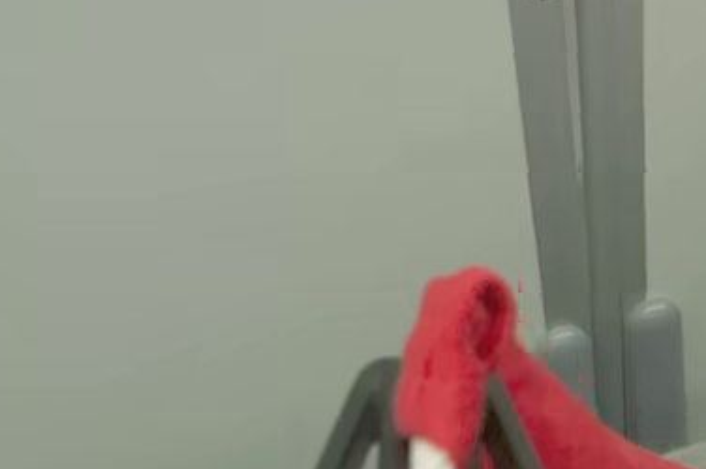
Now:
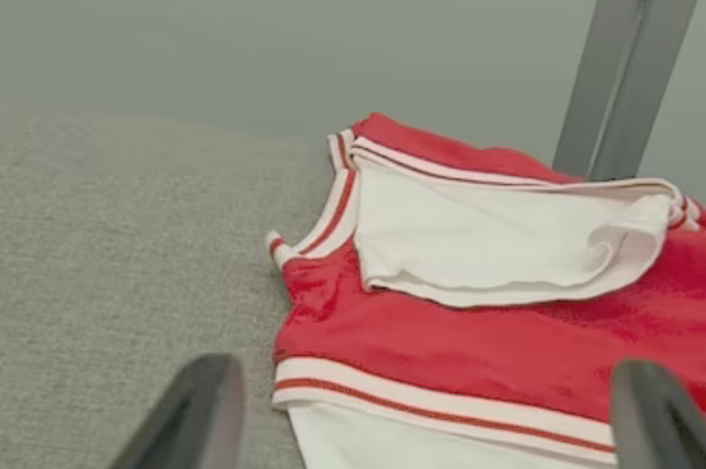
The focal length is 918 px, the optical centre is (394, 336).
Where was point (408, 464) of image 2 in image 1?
out of view
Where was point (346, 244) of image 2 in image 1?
out of view
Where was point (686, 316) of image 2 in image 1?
out of view
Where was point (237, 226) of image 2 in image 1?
out of view
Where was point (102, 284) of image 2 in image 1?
out of view
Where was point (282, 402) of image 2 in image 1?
out of view
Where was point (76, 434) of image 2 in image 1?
out of view
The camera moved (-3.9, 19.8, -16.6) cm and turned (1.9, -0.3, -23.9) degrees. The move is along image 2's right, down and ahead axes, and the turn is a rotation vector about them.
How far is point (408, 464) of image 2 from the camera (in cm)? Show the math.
Match in image 1: out of view, so can't triangulate
Depth ≈ 25.5 cm
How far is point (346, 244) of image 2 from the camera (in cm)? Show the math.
Match in image 1: out of view, so can't triangulate
Depth ≈ 34.9 cm
